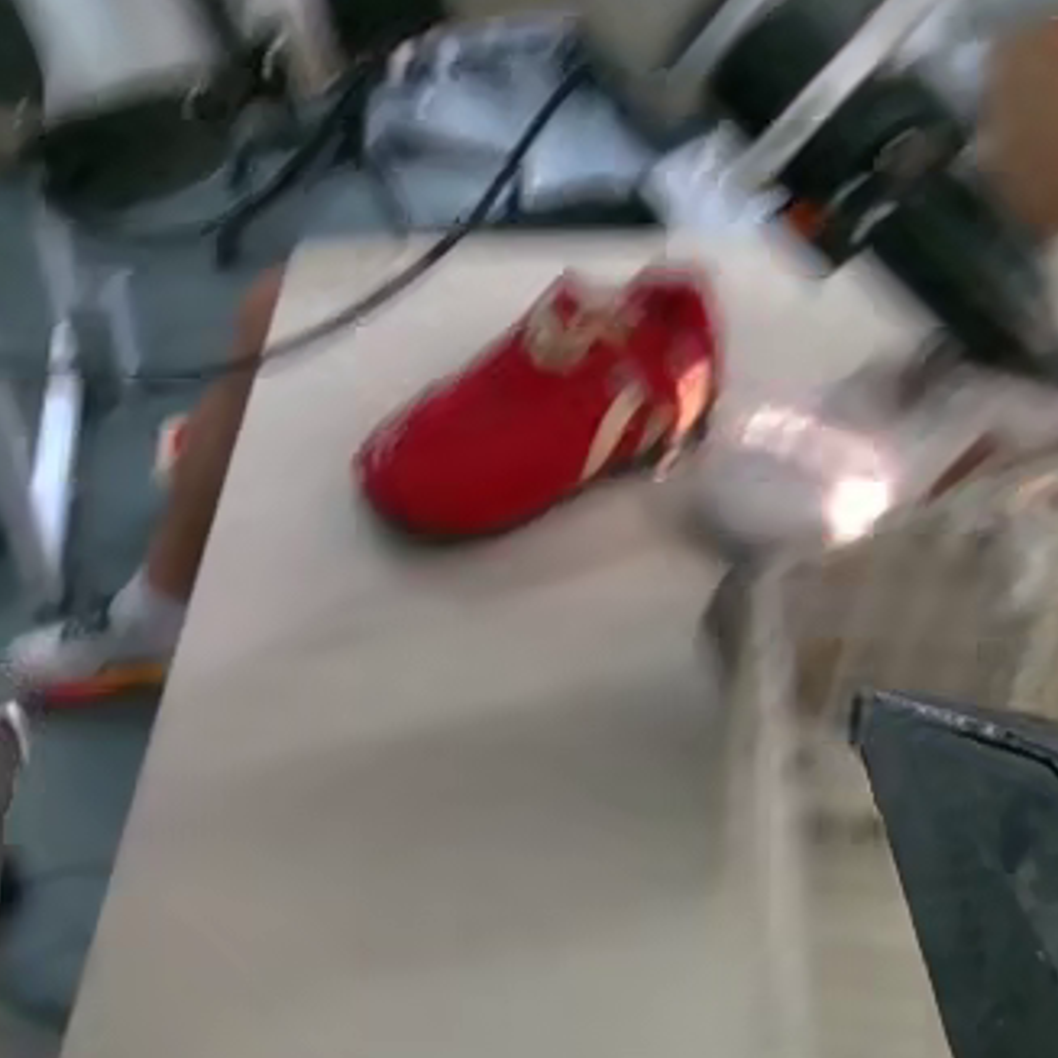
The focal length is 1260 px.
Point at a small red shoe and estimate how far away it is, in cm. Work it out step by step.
Position in the image: (596, 383)
Edge pixels: (409, 536), (703, 293)
Size in the image = sqrt((703 - 409)^2 + (536 - 293)^2) = 381 px
True size: about 14.9 cm
Distance = focal length * true size / size in the image = 1260 * 14.9 / 381 = 49.3 cm
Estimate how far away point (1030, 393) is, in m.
0.42
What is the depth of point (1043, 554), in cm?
28.1
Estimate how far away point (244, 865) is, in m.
0.38
